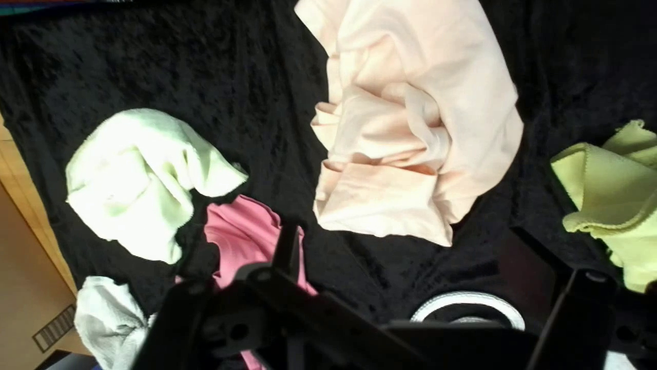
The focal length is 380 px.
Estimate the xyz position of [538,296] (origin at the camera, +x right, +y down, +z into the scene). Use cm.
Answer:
(7.3, 3.8, 13.3)

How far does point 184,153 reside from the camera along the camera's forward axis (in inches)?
16.71

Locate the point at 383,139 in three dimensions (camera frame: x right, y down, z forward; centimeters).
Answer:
(4.1, -3.8, 29.3)

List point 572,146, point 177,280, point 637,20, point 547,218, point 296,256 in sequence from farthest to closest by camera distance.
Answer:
point 177,280 → point 547,218 → point 572,146 → point 637,20 → point 296,256

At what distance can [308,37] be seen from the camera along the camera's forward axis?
1.191 ft

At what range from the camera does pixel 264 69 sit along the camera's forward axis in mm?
390

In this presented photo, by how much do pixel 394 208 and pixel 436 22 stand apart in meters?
0.152

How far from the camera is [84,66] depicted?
17.58 inches

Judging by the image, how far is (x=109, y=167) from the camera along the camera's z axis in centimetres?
44.3

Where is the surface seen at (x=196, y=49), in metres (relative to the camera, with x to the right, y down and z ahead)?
(-0.142, -0.146, 0.399)

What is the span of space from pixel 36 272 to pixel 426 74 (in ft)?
2.281

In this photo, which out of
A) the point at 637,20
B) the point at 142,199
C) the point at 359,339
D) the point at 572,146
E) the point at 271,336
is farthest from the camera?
the point at 142,199

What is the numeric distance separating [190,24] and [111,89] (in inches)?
5.64

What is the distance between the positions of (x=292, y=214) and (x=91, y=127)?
285 mm

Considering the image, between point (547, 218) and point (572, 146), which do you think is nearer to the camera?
point (572, 146)

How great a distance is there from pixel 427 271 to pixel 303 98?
0.806 ft

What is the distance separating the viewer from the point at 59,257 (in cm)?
64.0

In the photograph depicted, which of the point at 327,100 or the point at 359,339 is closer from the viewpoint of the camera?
the point at 359,339

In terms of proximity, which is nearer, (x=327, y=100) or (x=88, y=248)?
(x=327, y=100)

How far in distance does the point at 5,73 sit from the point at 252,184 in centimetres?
35.5

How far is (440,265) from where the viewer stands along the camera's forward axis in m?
0.436

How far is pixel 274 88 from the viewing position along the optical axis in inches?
15.58

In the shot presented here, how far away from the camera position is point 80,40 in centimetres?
43.2
